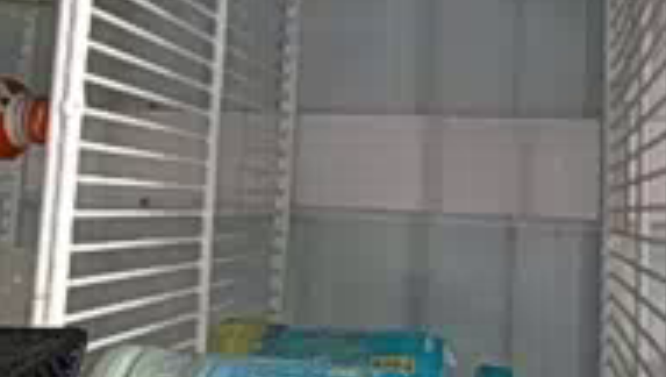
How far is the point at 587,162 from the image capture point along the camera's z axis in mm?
616

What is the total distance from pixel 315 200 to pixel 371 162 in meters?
0.062

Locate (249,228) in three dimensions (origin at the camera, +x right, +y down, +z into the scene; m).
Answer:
(-0.068, 0.032, 0.623)

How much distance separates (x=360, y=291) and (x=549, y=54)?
26.6 centimetres

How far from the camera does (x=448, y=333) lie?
0.666m

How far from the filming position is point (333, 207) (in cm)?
68.5

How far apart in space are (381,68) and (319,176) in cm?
11.3

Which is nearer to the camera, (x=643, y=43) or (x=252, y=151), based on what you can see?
(x=643, y=43)

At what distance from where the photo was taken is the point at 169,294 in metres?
0.485

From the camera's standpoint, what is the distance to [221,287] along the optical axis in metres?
0.584

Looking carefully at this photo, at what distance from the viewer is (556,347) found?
2.096 feet

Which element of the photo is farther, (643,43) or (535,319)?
(535,319)

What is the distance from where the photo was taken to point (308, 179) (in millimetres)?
684

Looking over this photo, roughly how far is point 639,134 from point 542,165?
18.2 cm

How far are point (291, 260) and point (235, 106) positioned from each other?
188mm

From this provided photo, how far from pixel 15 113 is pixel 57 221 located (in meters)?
0.256

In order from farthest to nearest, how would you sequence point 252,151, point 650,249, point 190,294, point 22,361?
1. point 252,151
2. point 190,294
3. point 650,249
4. point 22,361

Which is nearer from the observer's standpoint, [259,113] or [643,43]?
[643,43]

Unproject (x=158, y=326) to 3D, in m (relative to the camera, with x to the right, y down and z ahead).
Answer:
(-0.106, 0.083, 0.474)

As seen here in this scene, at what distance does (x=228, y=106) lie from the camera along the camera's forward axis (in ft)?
1.799

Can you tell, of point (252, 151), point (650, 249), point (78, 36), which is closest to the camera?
point (78, 36)

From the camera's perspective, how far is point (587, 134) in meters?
0.617

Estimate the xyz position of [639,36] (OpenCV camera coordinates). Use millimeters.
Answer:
(185, -92, 445)
